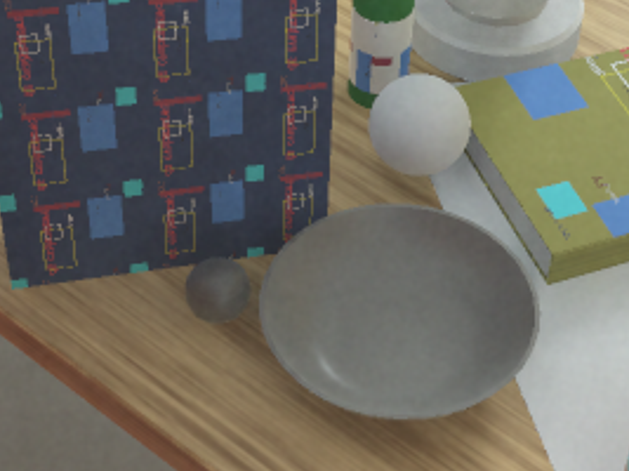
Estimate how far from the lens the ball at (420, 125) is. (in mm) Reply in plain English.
Approximately 976 mm.
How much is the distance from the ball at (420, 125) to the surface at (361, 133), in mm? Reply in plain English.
86 mm or so.
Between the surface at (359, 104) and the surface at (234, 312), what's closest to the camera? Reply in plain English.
It's the surface at (234, 312).
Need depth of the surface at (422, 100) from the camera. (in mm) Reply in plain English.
It's 979 mm away.
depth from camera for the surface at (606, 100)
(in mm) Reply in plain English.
1042 mm.
